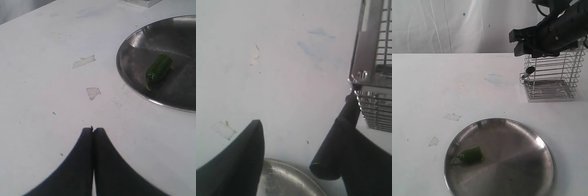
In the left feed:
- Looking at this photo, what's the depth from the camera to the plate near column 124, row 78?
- I'd estimate 32.8cm.
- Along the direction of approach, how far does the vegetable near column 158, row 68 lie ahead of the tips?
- The vegetable near column 158, row 68: 19.6cm.
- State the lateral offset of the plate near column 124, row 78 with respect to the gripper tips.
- 5.3cm right or so.
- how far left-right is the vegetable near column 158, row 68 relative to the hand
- For the vegetable near column 158, row 68: 10.2cm right.
